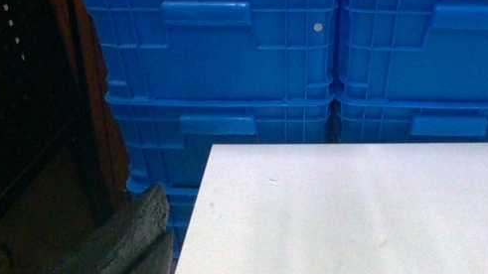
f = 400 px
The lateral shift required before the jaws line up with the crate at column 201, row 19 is 12.2 cm left.
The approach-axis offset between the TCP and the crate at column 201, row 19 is 37.8 cm.
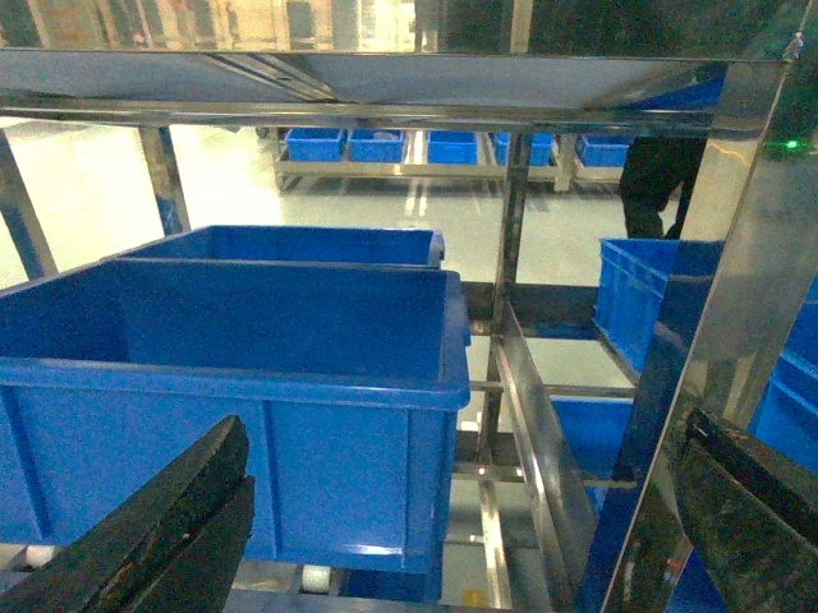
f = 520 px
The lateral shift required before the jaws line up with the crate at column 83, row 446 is 26.8 cm left.
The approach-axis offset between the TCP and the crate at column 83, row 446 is 21.8 cm.
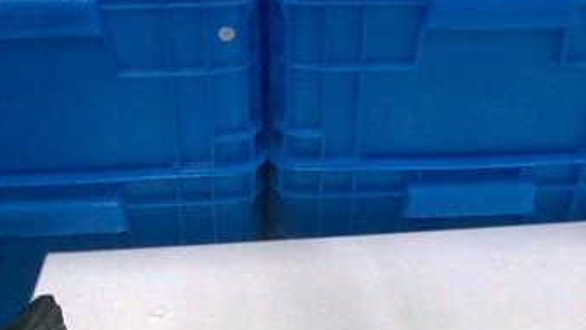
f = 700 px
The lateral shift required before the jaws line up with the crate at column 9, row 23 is 18.6 cm left.
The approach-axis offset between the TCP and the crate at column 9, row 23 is 34.5 cm.
